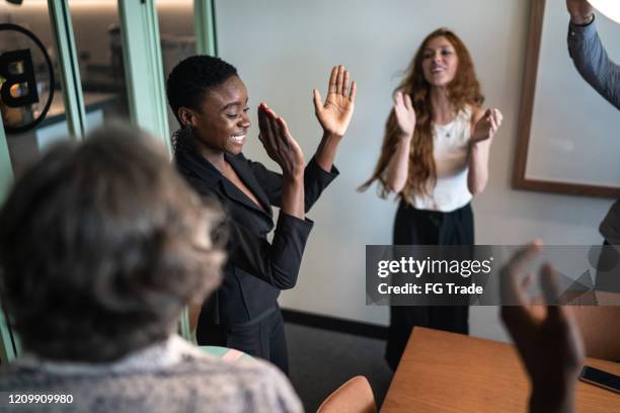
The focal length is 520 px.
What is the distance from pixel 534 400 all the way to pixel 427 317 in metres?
1.79

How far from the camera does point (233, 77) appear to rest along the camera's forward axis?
1457 millimetres

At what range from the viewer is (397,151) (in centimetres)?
215

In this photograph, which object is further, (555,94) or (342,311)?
(342,311)

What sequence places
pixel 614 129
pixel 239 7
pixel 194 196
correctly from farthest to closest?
pixel 239 7 → pixel 614 129 → pixel 194 196

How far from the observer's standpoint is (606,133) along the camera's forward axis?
85.8 inches

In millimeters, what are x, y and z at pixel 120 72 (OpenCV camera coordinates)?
(-864, -610, 2352)

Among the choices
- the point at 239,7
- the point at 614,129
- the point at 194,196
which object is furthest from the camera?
the point at 239,7

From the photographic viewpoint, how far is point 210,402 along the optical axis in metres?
0.59

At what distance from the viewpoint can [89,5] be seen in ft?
6.79

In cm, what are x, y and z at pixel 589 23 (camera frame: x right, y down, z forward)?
(93, -61, 172)

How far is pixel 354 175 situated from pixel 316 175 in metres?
1.01

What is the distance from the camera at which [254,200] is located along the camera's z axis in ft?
5.08

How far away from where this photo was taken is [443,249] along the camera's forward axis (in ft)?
7.38

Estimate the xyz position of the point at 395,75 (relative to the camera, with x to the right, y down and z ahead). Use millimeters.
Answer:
(401, -615, 2424)

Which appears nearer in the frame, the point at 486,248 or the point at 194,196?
the point at 194,196

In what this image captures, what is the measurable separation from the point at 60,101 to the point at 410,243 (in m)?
1.52

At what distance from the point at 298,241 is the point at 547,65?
1.53 meters

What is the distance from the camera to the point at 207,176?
4.61 feet

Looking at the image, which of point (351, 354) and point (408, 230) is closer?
point (408, 230)

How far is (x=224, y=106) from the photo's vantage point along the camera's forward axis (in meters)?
1.42

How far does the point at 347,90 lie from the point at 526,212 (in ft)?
4.10

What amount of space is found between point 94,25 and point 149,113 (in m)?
0.55
